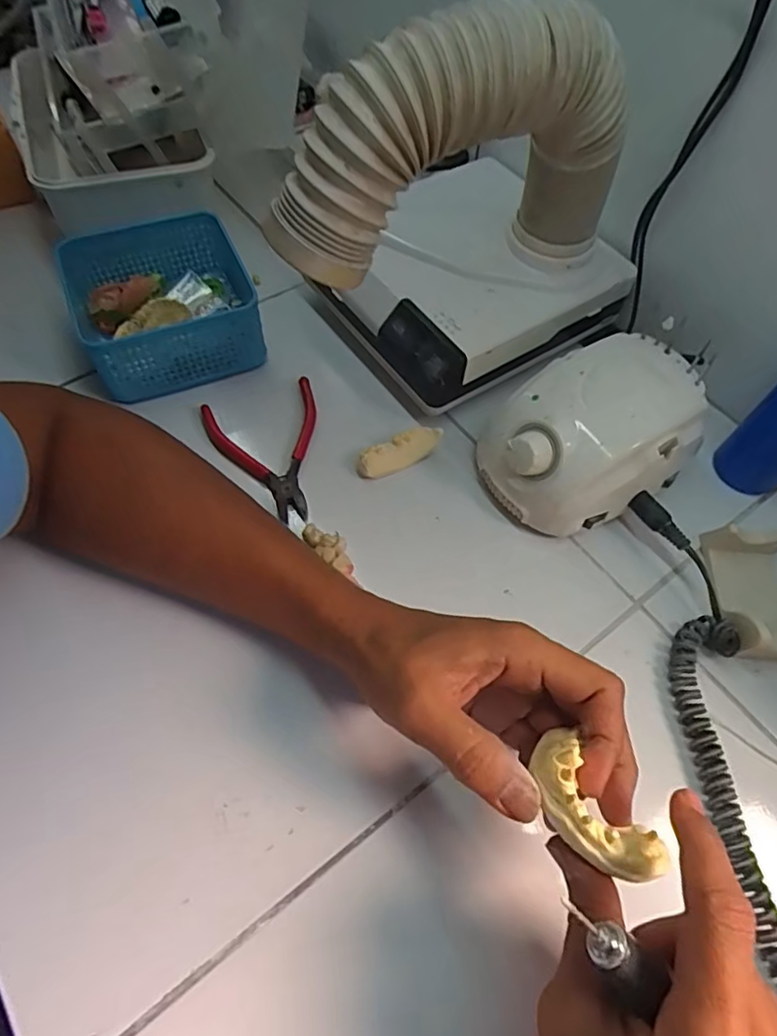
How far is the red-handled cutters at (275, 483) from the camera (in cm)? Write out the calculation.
Endpoints: (304, 376), (304, 524)
Actual size ≈ 11.3 cm
Size in pixels = 524 - 376 = 148 px
Focal length ≈ 560 px
Depth = focal length · actual size / size in pixels = 560 · 11.3 / 148 = 42.8 cm
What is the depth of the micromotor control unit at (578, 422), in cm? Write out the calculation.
Endpoints: (502, 507), (688, 362)
Actual size ≈ 16.7 cm
Size in pixels = √((688 - 502)² + (507 - 362)²) = 236 px
Depth = focal length · actual size / size in pixels = 560 · 16.7 / 236 = 39.6 cm
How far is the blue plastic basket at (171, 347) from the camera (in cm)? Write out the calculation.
Endpoints: (75, 330), (253, 283)
Actual size ≈ 15.2 cm
Size in pixels = √((253 - 75)² + (330 - 283)²) = 184 px
Depth = focal length · actual size / size in pixels = 560 · 15.2 / 184 = 46.3 cm
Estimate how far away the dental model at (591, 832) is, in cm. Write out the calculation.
Endpoints: (540, 738), (652, 881)
Actual size ≈ 7.9 cm
Size in pixels = √((652 - 540)² + (881 - 738)²) = 182 px
Depth = focal length · actual size / size in pixels = 560 · 7.9 / 182 = 24.3 cm
